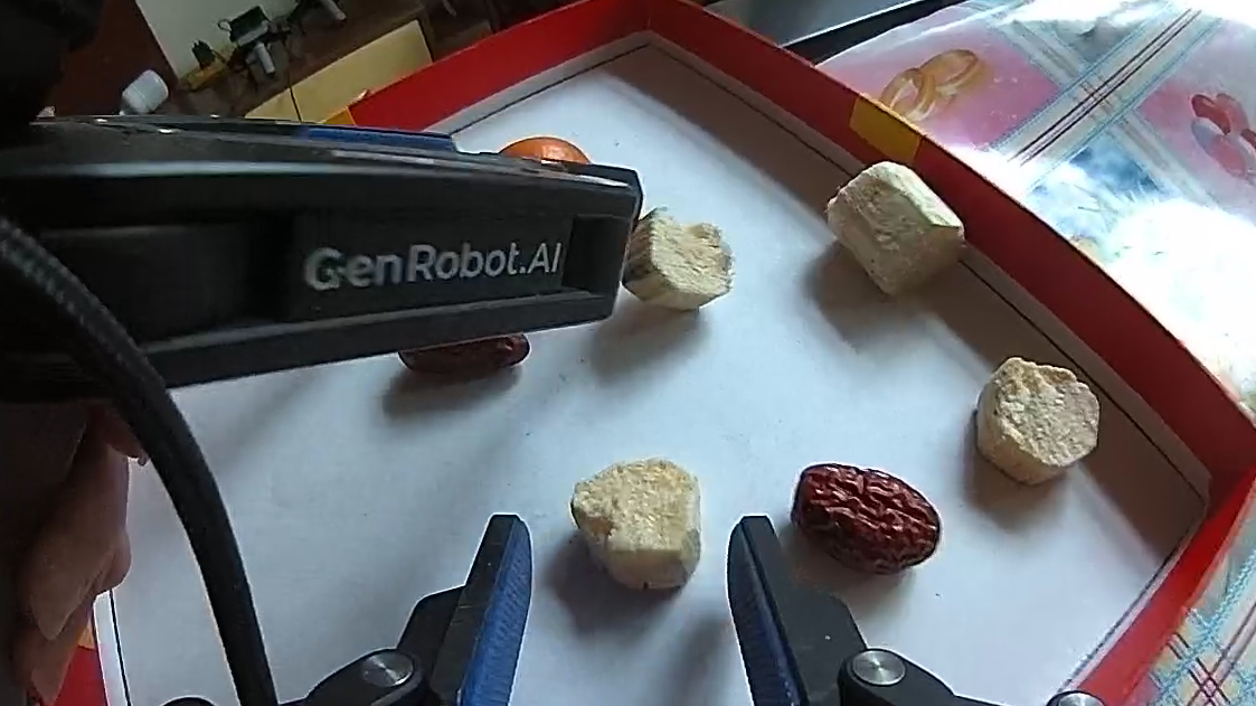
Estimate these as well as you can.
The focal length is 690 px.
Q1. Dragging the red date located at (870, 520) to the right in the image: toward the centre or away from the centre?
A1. away from the centre

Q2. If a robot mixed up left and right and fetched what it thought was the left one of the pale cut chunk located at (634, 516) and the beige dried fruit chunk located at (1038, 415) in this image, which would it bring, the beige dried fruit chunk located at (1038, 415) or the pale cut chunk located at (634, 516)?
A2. the beige dried fruit chunk

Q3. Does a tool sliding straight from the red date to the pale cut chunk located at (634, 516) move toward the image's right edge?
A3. no

